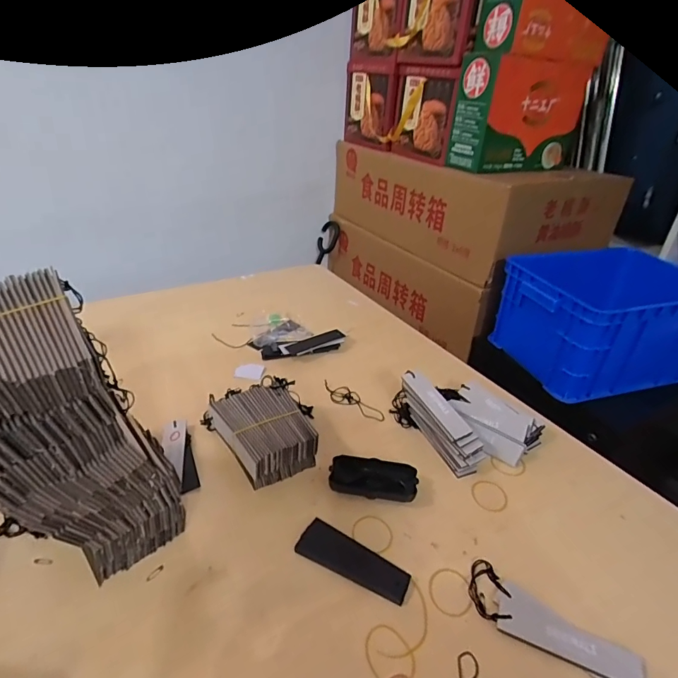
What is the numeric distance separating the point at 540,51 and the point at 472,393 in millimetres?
992

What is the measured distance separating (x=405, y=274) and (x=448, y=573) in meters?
1.008

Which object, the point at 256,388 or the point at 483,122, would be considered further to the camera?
the point at 483,122

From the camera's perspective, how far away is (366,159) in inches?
56.68

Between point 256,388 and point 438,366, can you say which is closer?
point 256,388

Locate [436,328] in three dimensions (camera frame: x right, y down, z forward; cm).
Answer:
(28.4, -3.0, 127.1)

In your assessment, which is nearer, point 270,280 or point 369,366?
point 369,366

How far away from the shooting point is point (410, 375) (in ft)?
2.159

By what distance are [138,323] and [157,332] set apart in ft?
0.175

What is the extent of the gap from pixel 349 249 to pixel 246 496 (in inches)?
46.02

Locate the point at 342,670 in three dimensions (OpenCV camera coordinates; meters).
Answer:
(0.003, 0.297, 0.389)

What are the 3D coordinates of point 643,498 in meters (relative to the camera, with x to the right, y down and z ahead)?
(0.404, 0.211, 0.576)

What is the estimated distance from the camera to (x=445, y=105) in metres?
1.211

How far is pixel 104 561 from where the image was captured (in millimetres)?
433

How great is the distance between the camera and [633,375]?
0.962m

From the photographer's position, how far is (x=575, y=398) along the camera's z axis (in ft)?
2.988

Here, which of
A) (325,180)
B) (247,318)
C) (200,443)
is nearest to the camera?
(200,443)

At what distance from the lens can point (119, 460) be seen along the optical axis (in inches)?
14.19

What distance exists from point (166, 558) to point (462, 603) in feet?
1.039

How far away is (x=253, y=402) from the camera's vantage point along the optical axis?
1.982 ft

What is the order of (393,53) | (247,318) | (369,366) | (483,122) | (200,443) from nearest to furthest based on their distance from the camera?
1. (200,443)
2. (369,366)
3. (247,318)
4. (483,122)
5. (393,53)

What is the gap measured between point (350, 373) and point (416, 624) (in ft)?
1.350

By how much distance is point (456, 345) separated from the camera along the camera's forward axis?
3.990ft
